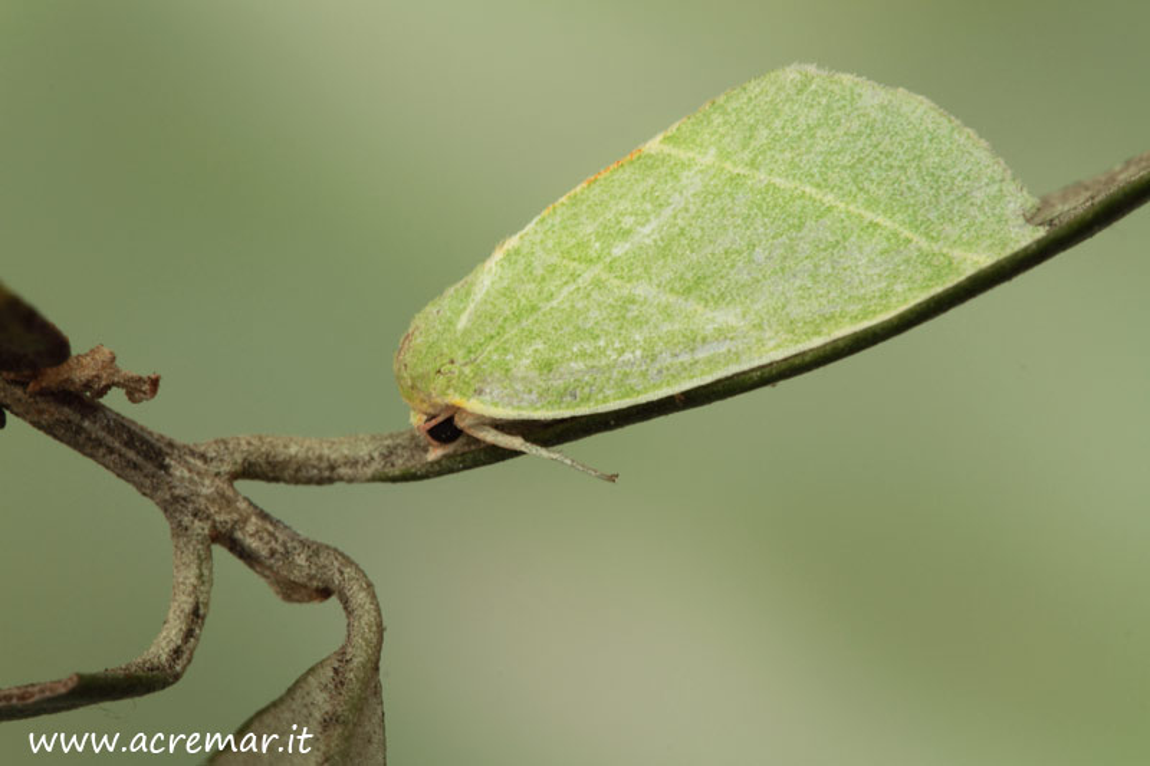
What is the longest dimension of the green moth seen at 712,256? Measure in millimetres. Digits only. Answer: 22
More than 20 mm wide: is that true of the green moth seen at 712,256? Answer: no
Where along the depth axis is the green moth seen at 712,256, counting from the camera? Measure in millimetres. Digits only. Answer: 57
